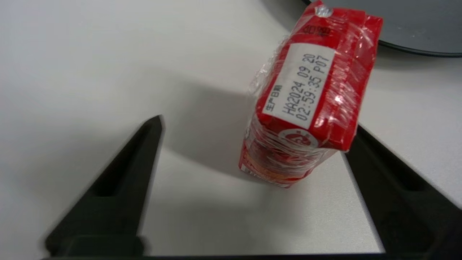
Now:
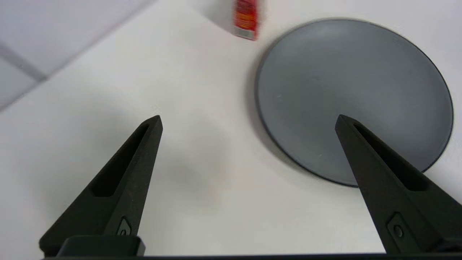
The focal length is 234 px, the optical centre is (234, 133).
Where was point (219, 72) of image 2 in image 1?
out of view
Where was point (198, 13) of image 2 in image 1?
out of view
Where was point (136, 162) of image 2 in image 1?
on the gripper
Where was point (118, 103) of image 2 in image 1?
[38, 68]
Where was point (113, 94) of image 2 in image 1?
[22, 55]
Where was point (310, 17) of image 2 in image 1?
out of view
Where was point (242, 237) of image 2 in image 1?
[341, 217]
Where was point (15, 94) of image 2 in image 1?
out of view
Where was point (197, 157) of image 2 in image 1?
[214, 114]
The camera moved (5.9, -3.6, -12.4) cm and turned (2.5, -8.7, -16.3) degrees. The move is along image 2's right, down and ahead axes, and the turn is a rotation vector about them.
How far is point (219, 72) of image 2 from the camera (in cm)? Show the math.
Same point in image 1: out of view, so can't triangulate
Depth by eye ≈ 33.3 cm
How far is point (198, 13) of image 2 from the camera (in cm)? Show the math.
Same point in image 1: out of view, so can't triangulate
Depth by eye ≈ 37.8 cm
